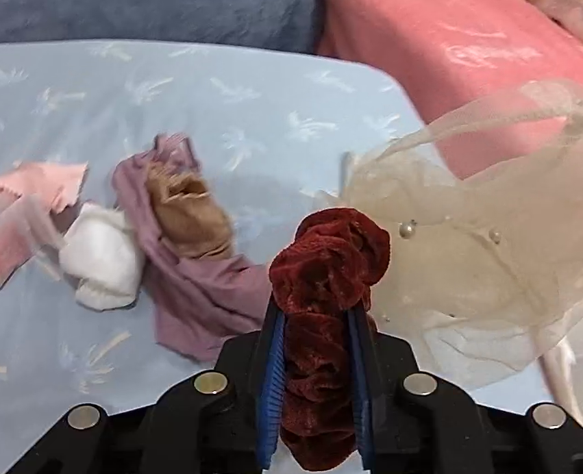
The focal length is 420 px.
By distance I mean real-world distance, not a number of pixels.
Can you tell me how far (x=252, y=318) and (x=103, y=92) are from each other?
10.94 inches

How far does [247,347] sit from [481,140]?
493mm

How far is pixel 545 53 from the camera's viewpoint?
65.1cm

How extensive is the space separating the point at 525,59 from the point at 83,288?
719mm

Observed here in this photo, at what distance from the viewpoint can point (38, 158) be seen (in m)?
0.31

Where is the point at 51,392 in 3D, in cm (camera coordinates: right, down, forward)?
(-14.8, 9.8, 21.7)

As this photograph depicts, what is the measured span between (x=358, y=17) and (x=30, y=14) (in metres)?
0.51

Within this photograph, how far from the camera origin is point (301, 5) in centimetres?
68.2

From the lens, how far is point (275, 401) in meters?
0.09

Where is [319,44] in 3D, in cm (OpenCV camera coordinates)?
(5.2, -37.3, 75.9)

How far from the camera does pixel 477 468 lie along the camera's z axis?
55mm

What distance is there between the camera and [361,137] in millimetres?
420

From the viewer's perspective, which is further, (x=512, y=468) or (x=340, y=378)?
(x=340, y=378)

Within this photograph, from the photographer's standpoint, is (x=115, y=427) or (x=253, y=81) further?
(x=253, y=81)

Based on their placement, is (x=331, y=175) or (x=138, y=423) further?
(x=331, y=175)

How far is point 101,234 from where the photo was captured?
251mm

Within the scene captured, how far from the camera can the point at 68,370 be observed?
228mm
